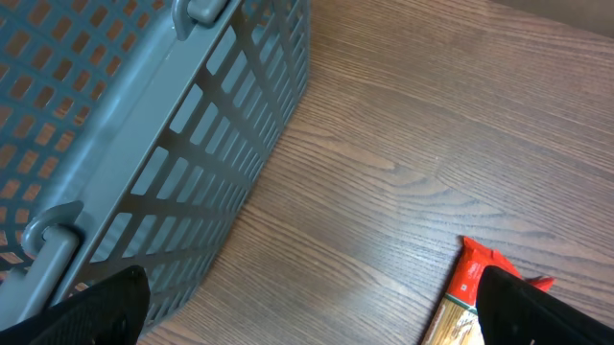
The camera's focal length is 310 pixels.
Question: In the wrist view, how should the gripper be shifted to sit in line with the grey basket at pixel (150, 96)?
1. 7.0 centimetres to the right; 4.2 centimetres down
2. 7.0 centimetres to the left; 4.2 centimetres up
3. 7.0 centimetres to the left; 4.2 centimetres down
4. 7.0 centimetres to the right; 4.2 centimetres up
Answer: 2.

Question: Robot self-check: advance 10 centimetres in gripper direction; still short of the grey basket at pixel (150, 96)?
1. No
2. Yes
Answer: 1.

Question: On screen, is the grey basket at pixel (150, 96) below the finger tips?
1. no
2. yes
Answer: 1.

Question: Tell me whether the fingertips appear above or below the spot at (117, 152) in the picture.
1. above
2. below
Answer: 2.

